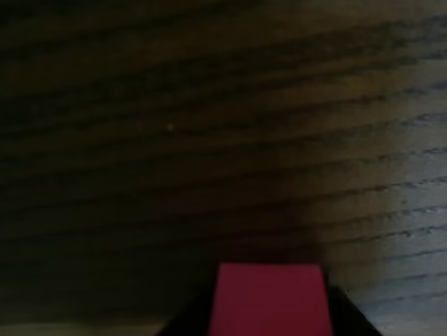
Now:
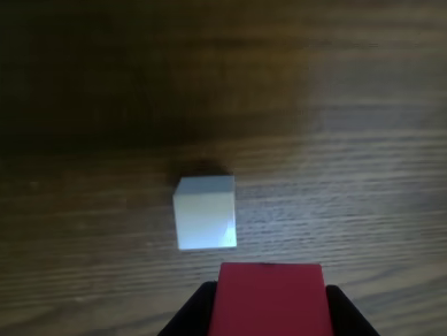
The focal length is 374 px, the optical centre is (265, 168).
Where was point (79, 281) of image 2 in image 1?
out of view
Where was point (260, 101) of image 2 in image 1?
out of view
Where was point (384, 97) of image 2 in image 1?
out of view
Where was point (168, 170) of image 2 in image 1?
out of view
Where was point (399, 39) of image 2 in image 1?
out of view
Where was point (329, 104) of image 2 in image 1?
out of view
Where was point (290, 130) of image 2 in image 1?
out of view
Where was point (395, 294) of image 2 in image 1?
out of view
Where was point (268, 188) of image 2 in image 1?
out of view
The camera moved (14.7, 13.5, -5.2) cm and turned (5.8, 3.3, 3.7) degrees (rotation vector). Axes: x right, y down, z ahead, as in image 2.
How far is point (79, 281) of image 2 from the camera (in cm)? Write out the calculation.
Same point in image 1: out of view, so can't triangulate
Depth by eye ≈ 19.0 cm
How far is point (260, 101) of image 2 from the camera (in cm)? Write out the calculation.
Same point in image 1: out of view, so can't triangulate
Depth by eye ≈ 17.6 cm
